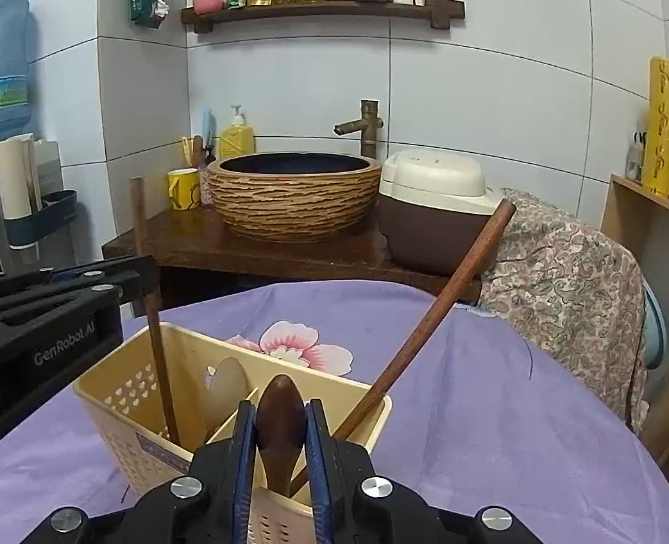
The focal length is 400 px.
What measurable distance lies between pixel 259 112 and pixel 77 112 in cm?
50.8

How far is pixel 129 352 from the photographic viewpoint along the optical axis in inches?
7.55

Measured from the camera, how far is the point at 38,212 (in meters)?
0.628

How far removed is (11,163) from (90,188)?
240mm

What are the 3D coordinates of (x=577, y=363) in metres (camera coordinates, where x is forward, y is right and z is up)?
(0.674, 0.498, -0.166)

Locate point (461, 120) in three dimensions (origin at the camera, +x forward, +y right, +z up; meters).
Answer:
(0.984, 0.353, 0.413)

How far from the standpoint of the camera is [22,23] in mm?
559

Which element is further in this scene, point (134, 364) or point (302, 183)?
point (302, 183)

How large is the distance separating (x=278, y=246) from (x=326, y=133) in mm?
463

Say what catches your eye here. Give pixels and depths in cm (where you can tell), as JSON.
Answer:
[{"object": "stick", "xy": [151, 307]}, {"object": "brown spoon", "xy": [281, 417], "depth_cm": 10.4}]

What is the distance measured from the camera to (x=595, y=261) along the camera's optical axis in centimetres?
61.0

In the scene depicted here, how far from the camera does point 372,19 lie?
0.906 metres

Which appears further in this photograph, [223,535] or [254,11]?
[254,11]

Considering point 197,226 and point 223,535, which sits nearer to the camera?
point 223,535

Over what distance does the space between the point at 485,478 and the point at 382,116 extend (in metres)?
0.939

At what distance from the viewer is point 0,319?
6.3cm

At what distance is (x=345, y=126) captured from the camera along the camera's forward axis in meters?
0.907

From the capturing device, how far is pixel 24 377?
60mm
